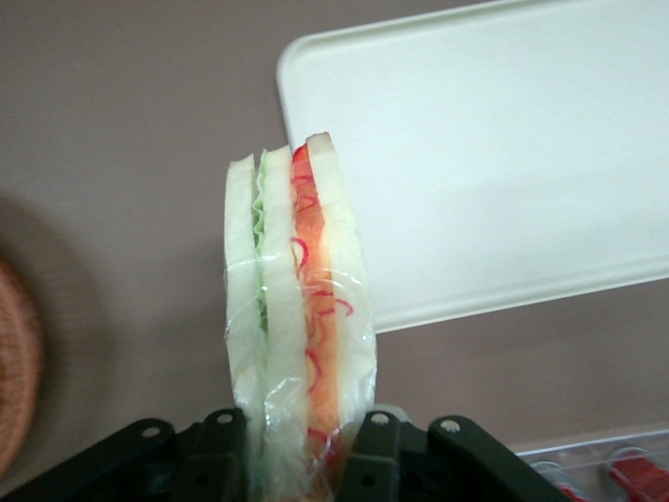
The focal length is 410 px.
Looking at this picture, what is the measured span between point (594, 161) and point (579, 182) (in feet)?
0.074

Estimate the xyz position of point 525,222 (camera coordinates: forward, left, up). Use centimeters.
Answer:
(37.2, -17.3, 3.2)

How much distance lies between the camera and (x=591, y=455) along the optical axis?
0.401 m

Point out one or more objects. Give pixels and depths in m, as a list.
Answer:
- sandwich (298, 335): 0.134 m
- tray (502, 157): 0.365 m

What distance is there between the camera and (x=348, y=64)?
0.353 m

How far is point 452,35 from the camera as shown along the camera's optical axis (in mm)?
353

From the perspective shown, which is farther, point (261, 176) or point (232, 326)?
point (261, 176)

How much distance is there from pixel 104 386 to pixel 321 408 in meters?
0.345

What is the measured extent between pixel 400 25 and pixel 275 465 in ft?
1.175

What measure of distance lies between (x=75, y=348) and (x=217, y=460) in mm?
360

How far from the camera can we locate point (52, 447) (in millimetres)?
385

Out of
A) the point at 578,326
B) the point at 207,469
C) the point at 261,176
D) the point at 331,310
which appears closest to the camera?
the point at 207,469

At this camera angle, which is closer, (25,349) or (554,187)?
(25,349)

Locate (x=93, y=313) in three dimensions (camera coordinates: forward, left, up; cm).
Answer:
(37.4, 22.7, -5.3)

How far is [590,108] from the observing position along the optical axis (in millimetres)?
362

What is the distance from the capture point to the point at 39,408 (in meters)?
0.381

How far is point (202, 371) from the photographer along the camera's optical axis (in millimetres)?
384

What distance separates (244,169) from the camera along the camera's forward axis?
7.28 inches
